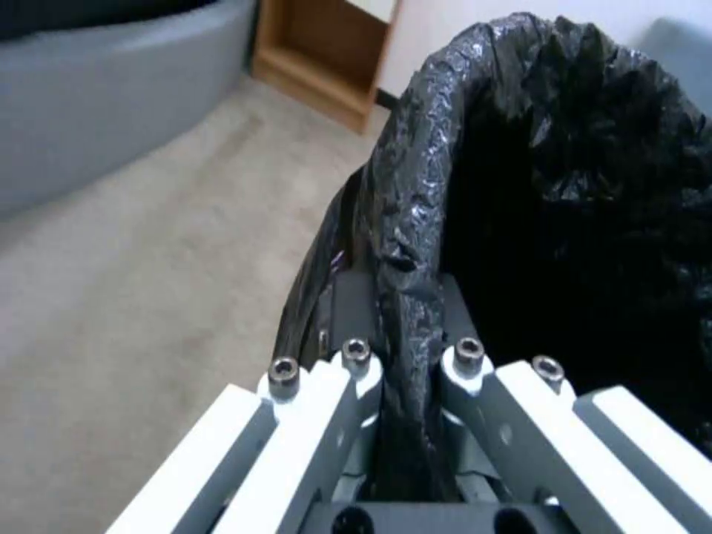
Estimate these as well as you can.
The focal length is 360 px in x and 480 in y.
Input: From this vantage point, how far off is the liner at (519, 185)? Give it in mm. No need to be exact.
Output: The liner at (519, 185) sits about 181 mm away.
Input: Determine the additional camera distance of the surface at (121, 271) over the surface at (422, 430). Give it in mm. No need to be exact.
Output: By about 471 mm.
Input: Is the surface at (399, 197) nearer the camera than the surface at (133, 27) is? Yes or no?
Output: Yes.
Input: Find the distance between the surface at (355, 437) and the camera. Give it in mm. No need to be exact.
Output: The surface at (355, 437) sits about 90 mm away.
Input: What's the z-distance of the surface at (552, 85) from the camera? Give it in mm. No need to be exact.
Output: About 158 mm.
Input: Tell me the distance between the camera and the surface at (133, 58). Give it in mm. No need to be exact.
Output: I'd estimate 637 mm.
